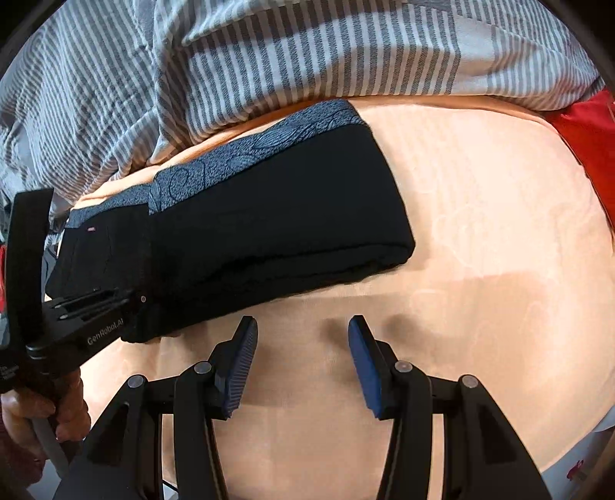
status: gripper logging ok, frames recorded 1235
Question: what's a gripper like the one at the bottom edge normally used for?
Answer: It's used for grasping and moving objects.

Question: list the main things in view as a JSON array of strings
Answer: ["folded black garment", "striped fabric", "light orange sheet", "red fabric", "black gripper fingers", "handheld black device", "hand"]

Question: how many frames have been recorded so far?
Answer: 1235 frames

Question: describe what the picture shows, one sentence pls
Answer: A folded black garment with a patterned grey-blue band lies on a light orange sheet beside striped fabric, with black gripper fingers in front and a hand holding a black device at the left.

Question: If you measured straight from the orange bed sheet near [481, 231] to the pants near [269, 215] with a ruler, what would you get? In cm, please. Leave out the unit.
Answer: 16.8

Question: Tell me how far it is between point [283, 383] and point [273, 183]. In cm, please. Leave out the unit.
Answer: 14.7

